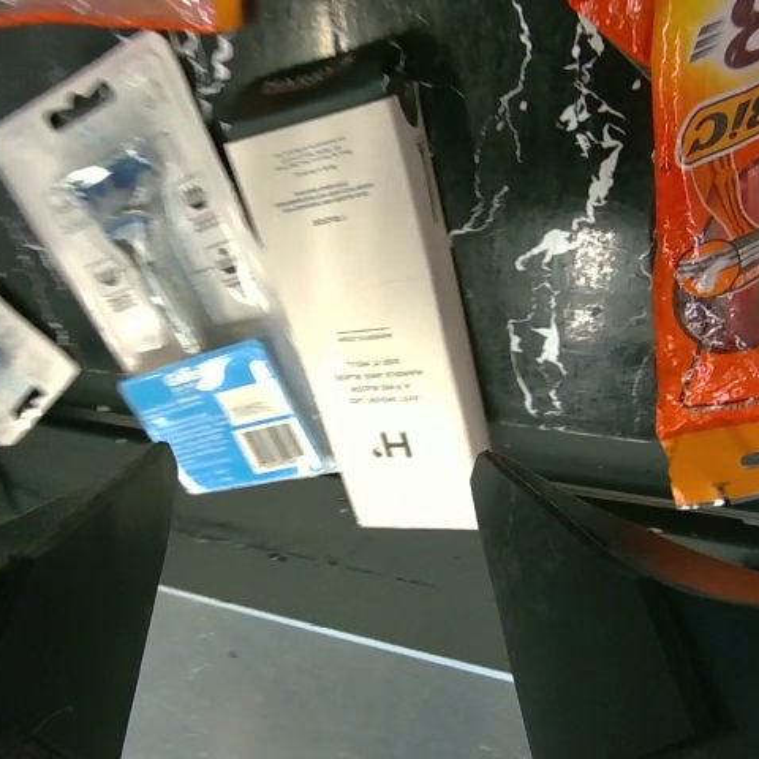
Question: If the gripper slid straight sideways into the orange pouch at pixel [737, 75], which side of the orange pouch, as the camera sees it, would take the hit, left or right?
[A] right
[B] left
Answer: [B] left

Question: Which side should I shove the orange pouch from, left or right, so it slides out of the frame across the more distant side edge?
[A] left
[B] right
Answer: [B] right

